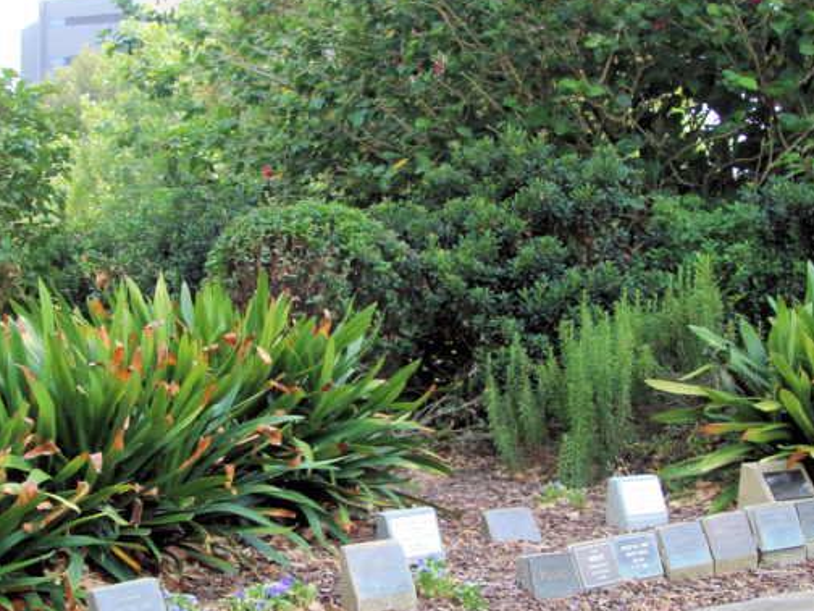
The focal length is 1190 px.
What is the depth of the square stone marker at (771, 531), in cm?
546.1
